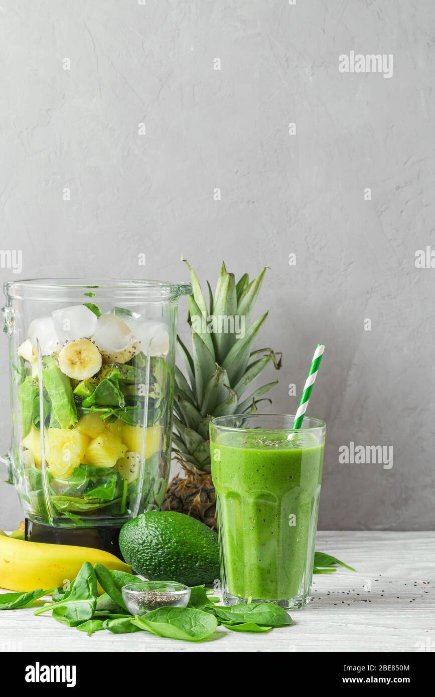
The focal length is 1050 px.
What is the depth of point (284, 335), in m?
1.104
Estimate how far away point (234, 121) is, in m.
1.093
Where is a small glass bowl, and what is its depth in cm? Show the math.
Location: (155, 595)
Opposite edges: (123, 598), (189, 593)
Apparent span = √((189 − 123)² + (598 − 593)²) = 66 px
Real span ≈ 5.1 cm
Distance = focal length × real span ÷ apparent span = 1050 × 5.1 ÷ 66 = 81.1 cm
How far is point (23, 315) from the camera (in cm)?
92.2
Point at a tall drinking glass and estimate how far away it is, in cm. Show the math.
Location: (267, 505)
Opposite edges: (266, 414), (268, 600)
Apparent span = √((268 − 266)² + (600 − 414)²) = 186 px
Real span ≈ 14.9 cm
Distance = focal length × real span ÷ apparent span = 1050 × 14.9 ÷ 186 = 84.1 cm
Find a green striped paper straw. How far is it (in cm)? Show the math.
Location: (308, 386)
Opposite edges: (295, 428), (321, 343)
Apparent span = √((321 − 295)² + (428 − 343)²) = 89 px
Real span ≈ 7.1 cm
Distance = focal length × real span ÷ apparent span = 1050 × 7.1 ÷ 89 = 83.8 cm
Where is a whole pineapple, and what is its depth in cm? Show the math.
Location: (214, 382)
Opposite edges: (185, 512), (244, 274)
Apparent span = √((244 − 185)² + (512 − 274)²) = 245 px
Real span ≈ 23.5 cm
Distance = focal length × real span ÷ apparent span = 1050 × 23.5 ÷ 245 = 100.7 cm
